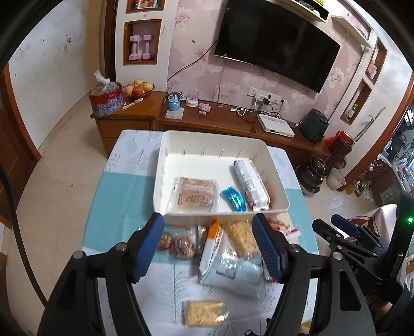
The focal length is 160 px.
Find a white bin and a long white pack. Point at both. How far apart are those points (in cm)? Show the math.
White bin: at (179, 144), depth ≈ 46.3 cm
Long white pack: at (249, 182), depth ≈ 42.3 cm
Difference in the image plane ≈ 22.8 cm
Depth difference = 46.3 - 42.3 = 4.0 cm
Distance = sqrt(difference in the image plane^2 + depth difference^2) = sqrt(22.8^2 + 4.0^2) = 23.1 cm
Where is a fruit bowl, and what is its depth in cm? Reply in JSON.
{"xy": [138, 88], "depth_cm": 91.9}
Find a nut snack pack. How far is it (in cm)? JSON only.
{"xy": [179, 244], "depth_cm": 30.2}
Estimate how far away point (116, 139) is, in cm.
102.1
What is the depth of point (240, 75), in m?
1.139
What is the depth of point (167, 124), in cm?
109.6
